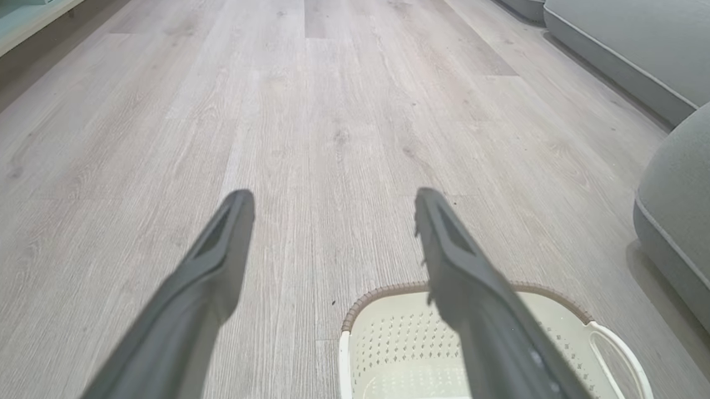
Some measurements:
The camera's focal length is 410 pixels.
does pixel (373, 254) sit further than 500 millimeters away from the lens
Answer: Yes.
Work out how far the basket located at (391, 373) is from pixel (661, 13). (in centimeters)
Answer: Roughly 127.0 centimeters.
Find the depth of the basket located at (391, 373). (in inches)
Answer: 22.7 inches from the camera.
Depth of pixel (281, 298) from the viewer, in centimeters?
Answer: Approximately 67.7 centimeters.
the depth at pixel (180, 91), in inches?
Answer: The camera is 45.4 inches from pixel (180, 91).
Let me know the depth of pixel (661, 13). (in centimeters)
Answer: Around 112.4 centimeters.
